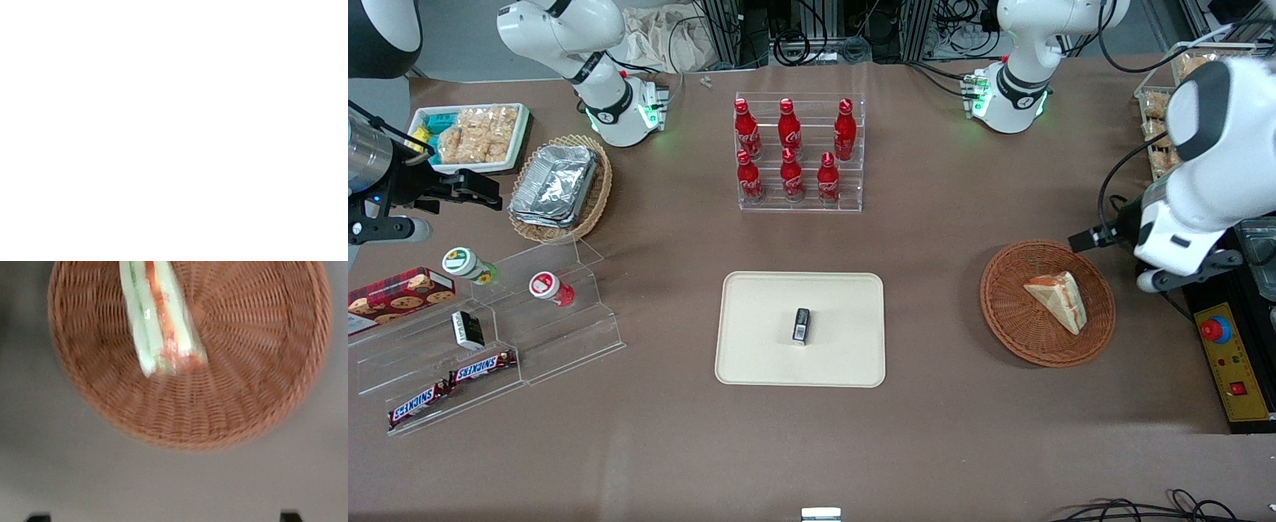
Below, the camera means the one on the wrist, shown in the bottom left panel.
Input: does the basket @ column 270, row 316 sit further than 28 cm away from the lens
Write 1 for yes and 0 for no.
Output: 1
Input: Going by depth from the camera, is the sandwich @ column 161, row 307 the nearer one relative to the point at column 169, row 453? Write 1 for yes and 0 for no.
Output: 1
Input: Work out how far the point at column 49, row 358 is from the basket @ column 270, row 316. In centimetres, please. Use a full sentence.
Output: The estimated distance from the basket @ column 270, row 316 to the point at column 49, row 358 is 27.2 cm.
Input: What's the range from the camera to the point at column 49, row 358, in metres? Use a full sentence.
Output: In this image, the depth of the point at column 49, row 358 is roughly 0.502 m.
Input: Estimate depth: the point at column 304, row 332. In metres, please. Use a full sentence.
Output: In this image, the depth of the point at column 304, row 332 is roughly 0.407 m.
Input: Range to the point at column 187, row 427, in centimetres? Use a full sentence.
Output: The estimated depth of the point at column 187, row 427 from the camera is 46.5 cm.
